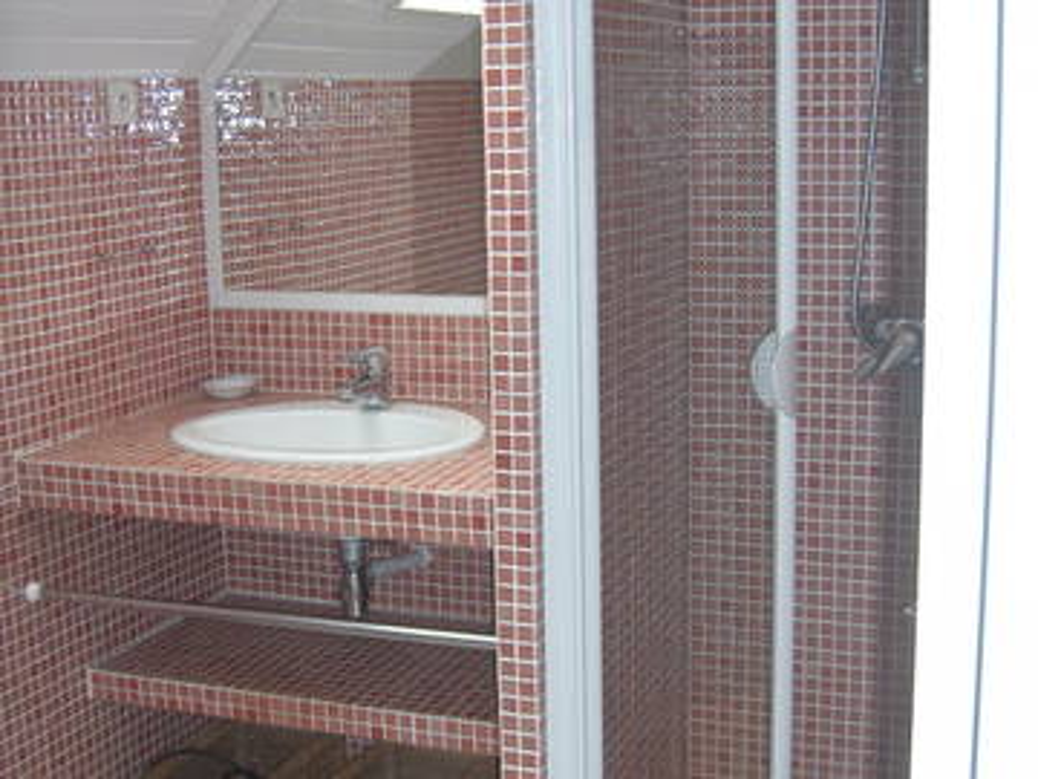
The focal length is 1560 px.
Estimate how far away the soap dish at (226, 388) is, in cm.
293.0
